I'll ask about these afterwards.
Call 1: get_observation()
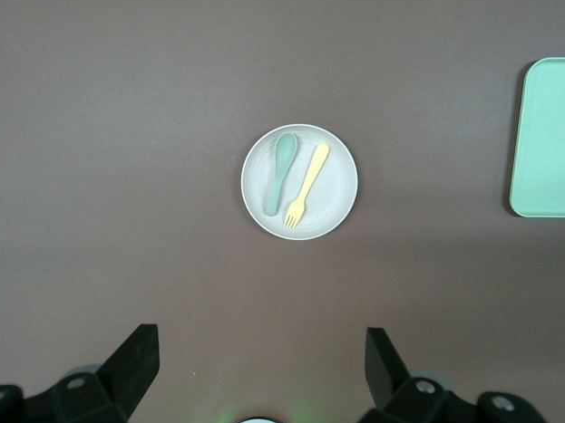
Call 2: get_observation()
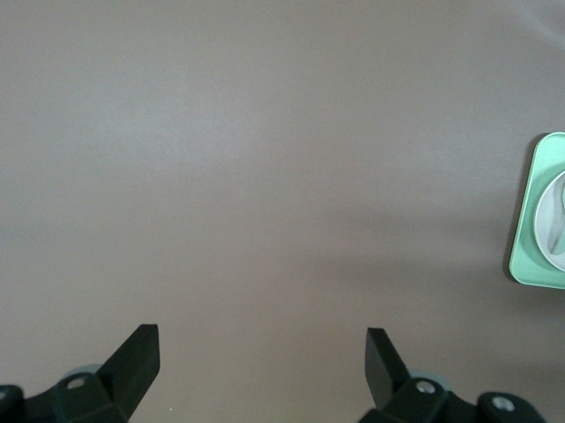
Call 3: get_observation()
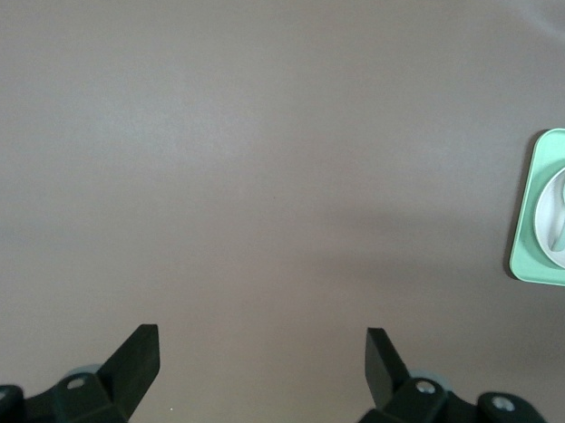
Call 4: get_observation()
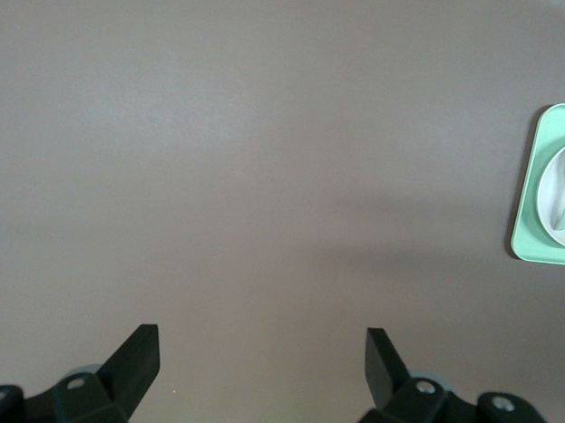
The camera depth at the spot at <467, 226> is 60.6 cm.
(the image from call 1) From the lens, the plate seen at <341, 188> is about 62.0 cm away.
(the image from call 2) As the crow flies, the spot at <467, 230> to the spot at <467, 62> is 28.5 cm.
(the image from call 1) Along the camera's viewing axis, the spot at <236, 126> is 61.4 cm out.
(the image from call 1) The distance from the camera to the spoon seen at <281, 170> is 61.4 cm.
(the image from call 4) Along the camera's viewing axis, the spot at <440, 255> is 61.5 cm out.
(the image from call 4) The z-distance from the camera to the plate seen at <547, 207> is 58.3 cm.
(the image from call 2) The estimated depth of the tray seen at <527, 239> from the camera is 60.7 cm.
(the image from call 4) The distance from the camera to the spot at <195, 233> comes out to 61.4 cm.
